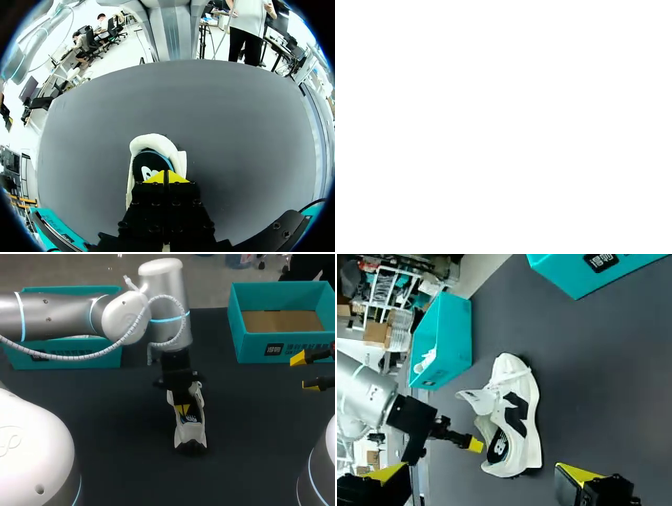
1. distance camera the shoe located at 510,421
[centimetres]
40.2 centimetres.
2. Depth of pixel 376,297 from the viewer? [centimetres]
313.7 centimetres.
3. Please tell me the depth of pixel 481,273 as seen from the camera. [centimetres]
248.9 centimetres.
